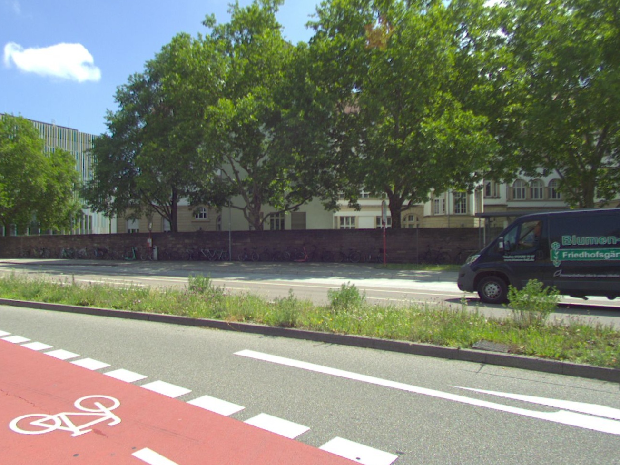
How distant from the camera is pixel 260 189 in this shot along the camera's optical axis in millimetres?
40996

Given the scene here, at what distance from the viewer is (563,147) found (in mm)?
27802

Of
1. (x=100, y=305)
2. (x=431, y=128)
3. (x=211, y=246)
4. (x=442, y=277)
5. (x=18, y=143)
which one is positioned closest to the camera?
(x=100, y=305)

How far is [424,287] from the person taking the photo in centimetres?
1801

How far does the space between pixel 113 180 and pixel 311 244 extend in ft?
48.8

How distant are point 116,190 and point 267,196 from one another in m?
13.7

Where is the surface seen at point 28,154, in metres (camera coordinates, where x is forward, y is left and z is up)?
(45.91, 29.15, 7.85)

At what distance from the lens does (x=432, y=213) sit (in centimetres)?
5902

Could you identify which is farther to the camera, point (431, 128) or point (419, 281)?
point (431, 128)

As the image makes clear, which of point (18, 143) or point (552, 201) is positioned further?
point (552, 201)

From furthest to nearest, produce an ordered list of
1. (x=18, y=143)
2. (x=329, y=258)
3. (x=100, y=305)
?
1. (x=18, y=143)
2. (x=329, y=258)
3. (x=100, y=305)

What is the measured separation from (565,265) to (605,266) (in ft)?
2.32

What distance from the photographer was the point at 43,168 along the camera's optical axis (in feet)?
159

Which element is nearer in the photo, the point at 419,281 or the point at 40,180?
the point at 419,281

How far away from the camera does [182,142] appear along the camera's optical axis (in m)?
29.4

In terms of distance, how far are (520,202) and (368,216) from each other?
2044 cm

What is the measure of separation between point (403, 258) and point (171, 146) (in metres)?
16.6

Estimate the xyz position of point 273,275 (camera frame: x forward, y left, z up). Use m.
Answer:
(24.53, 1.95, -2.16)

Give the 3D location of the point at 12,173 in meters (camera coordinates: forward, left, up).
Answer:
(48.44, 32.74, 6.30)

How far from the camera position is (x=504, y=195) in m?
61.8

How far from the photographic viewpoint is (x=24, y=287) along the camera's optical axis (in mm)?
10904

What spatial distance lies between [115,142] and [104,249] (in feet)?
33.1

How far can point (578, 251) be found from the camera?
36.7ft
